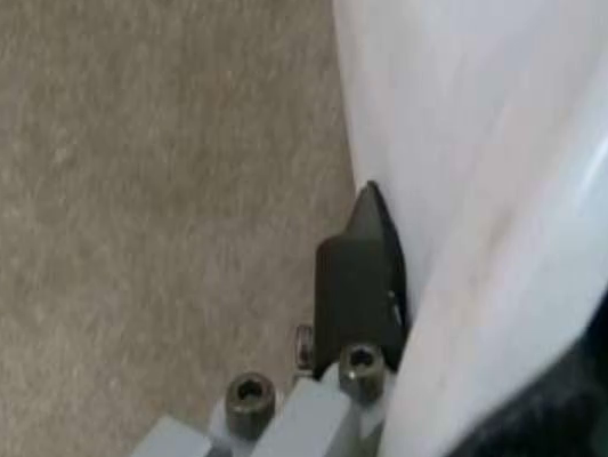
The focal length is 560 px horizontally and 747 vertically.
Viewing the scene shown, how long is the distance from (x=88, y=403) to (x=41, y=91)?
137 mm

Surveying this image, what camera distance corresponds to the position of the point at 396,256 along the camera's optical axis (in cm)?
11.7

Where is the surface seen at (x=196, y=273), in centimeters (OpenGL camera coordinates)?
(-6.7, -2.1, -36.0)

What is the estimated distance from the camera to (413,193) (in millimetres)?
115

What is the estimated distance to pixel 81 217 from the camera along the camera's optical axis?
33.4cm

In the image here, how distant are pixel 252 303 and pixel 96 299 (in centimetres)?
9.6

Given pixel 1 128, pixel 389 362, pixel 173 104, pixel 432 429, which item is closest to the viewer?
pixel 432 429

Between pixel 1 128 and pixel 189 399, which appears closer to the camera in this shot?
pixel 1 128

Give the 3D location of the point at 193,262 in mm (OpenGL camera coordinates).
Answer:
(-69, -16, -359)

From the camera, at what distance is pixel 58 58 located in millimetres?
328

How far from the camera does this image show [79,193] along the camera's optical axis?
0.334 meters

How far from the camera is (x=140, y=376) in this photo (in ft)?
1.140

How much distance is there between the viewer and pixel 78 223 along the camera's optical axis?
334 millimetres

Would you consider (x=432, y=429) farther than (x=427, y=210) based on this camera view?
No

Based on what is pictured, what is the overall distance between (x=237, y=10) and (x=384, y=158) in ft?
0.858

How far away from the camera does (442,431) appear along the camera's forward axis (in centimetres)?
7.1

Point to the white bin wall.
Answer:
[500, 159]

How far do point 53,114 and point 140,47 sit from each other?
0.058 meters
